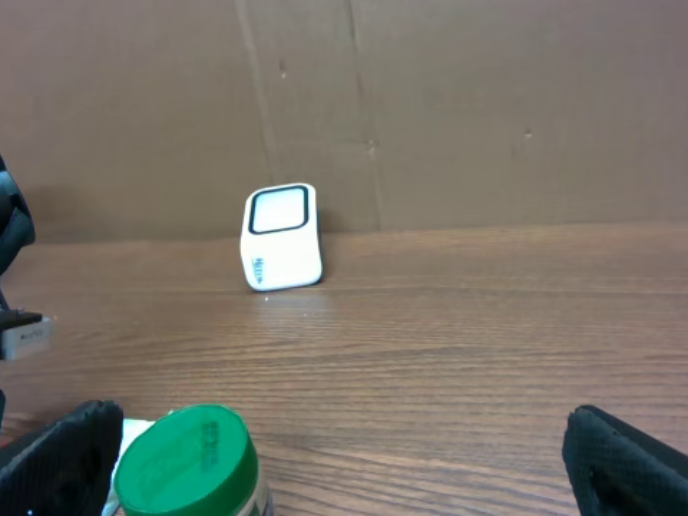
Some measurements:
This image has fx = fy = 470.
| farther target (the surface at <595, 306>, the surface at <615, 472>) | The surface at <595, 306> |
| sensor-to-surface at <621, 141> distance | 0.52 m |
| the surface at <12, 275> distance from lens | 0.73 m |
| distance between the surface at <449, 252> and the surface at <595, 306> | 0.18 m |
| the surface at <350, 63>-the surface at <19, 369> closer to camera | The surface at <19, 369> |
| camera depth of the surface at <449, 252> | 0.56 m |
